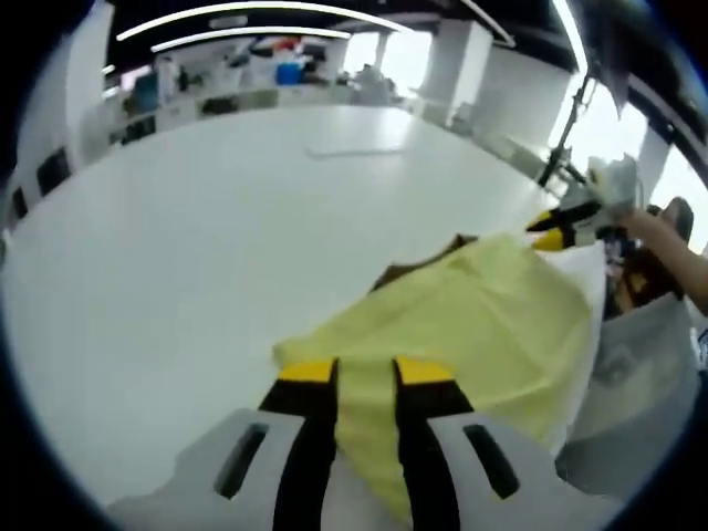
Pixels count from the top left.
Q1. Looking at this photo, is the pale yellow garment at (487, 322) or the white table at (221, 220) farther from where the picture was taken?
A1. The white table

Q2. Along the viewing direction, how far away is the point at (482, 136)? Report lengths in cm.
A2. 348.7 cm

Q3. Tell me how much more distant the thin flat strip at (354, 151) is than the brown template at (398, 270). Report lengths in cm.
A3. 24.0 cm

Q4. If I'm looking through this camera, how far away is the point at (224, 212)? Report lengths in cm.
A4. 26.4 cm

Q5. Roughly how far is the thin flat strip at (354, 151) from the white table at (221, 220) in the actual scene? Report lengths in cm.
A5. 32.7 cm

